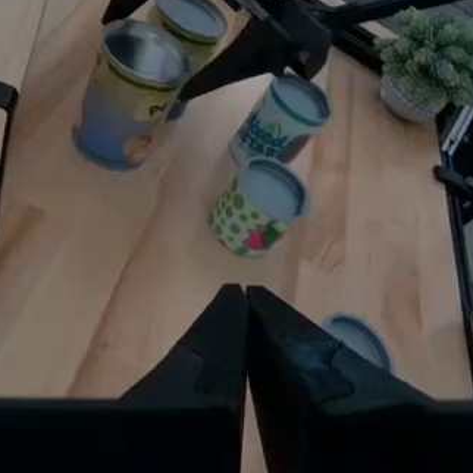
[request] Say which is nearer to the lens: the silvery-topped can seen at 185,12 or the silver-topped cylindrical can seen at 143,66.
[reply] The silver-topped cylindrical can
